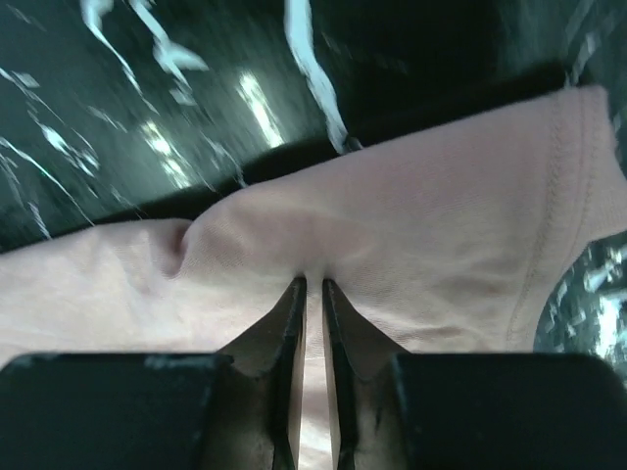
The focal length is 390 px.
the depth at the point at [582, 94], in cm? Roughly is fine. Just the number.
9
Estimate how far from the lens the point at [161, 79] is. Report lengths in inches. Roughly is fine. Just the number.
4
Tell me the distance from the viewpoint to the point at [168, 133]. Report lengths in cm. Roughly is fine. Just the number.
12
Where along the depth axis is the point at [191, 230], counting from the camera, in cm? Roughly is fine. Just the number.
14
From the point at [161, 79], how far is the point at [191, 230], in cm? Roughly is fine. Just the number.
5
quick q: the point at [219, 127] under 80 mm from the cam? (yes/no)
No
